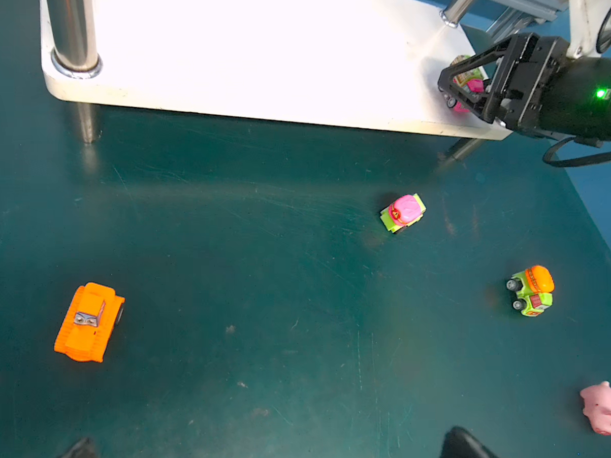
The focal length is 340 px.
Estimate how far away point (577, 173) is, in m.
0.58
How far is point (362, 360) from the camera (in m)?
0.30
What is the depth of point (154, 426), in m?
0.22
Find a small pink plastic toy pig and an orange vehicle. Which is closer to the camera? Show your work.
Small pink plastic toy pig: at (601, 399), depth ≈ 36.8 cm
Orange vehicle: at (93, 315), depth ≈ 20.5 cm
Depths: 20.5 < 36.8
Closer: orange vehicle
